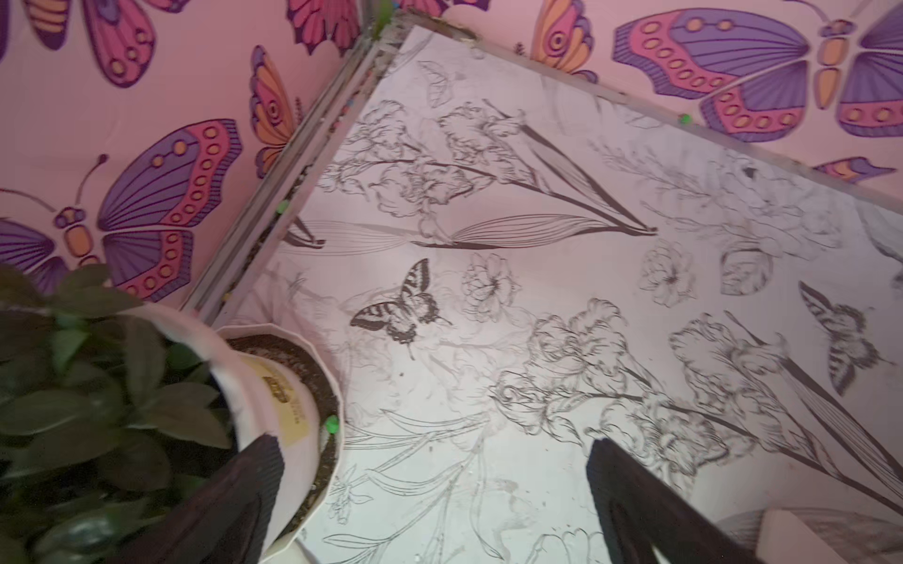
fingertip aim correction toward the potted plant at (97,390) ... 12.1cm left, 0.3cm up.
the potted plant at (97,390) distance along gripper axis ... 2.1cm.
